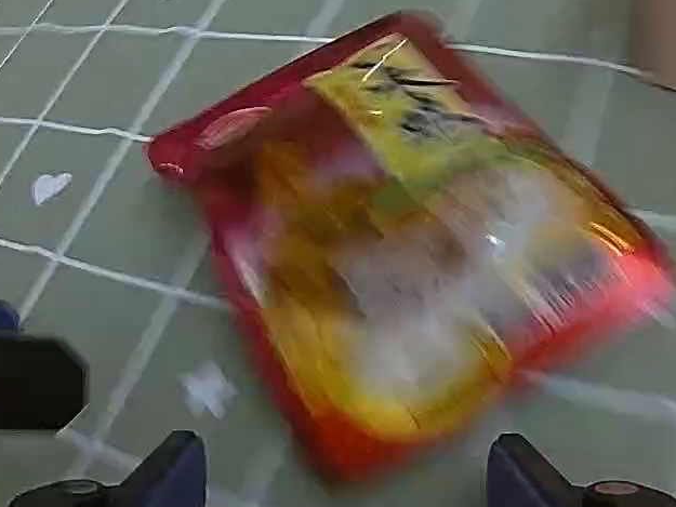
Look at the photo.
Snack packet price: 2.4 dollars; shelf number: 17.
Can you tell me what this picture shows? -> A blurry, shiny red and yellow packet lies on a green surface with white lines and a small heart, with dark gripper tips at the bottom edge.
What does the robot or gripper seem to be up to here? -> Probably picking up a packet
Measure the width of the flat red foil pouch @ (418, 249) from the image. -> I'd say 8.7 centimeters.
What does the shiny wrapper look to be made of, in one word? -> Plastic
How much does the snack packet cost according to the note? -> 2.4 dollars
